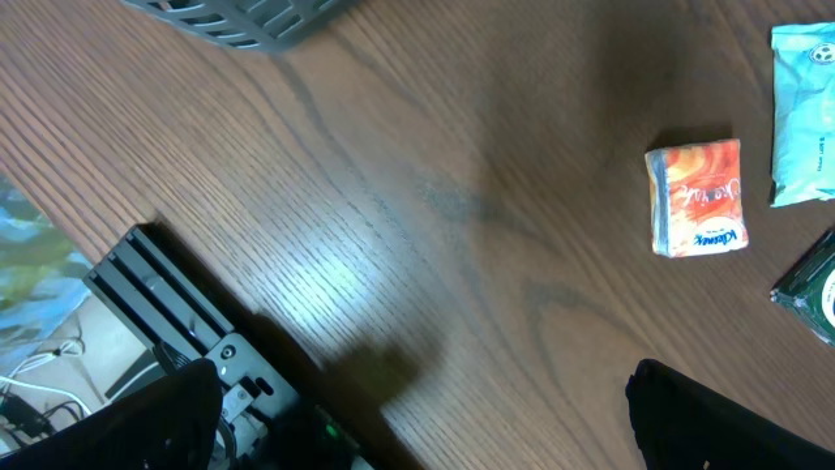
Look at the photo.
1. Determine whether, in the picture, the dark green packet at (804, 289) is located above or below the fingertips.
above
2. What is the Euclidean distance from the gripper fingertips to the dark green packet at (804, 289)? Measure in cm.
32.5
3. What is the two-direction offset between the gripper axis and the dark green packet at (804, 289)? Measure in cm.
26.2 to the right, 8.7 down
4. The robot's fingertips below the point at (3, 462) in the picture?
no
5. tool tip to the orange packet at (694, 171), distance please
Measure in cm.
25.8
